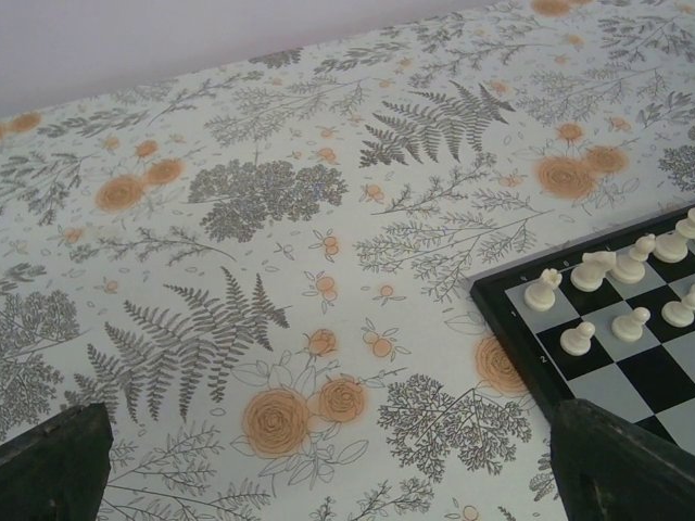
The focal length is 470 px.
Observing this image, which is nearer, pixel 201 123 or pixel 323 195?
pixel 323 195

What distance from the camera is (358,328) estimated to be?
30.9 centimetres

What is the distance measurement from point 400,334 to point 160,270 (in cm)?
17.9

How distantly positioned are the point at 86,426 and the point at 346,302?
24.3cm

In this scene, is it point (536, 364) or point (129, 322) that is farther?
point (129, 322)

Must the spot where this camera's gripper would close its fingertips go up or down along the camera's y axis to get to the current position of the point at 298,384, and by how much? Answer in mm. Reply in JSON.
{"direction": "down", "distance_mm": 42}

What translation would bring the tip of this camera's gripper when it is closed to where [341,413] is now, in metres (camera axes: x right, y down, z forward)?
(0.000, 0.056, 0.183)

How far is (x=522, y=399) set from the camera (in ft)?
0.923

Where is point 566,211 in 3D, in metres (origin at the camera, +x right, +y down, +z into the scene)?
(0.164, -0.037, 0.362)

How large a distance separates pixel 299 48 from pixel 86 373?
0.389 metres

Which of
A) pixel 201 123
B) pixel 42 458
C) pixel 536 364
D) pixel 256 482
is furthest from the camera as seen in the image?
pixel 201 123

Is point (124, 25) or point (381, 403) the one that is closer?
point (381, 403)

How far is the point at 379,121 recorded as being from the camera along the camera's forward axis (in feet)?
1.394

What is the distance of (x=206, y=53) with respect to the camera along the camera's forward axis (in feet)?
1.586

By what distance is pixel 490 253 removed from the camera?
0.341 metres

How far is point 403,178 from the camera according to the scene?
1.262ft

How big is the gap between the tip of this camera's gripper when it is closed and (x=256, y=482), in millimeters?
190

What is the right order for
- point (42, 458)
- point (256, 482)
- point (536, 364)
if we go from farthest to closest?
point (536, 364)
point (256, 482)
point (42, 458)

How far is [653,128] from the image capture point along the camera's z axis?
0.412 meters

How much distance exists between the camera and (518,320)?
29.3 centimetres

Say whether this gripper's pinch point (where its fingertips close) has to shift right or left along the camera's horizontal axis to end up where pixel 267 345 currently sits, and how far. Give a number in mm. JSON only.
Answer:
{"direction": "left", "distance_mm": 48}

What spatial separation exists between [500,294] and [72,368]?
11.04 inches

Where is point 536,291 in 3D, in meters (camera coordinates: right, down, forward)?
(0.116, 0.019, 0.297)

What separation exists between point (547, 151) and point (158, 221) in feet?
1.063

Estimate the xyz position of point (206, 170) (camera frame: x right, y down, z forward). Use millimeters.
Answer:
(-120, -76, 394)

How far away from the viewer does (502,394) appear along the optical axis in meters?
0.284

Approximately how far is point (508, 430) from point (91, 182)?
37.2 centimetres
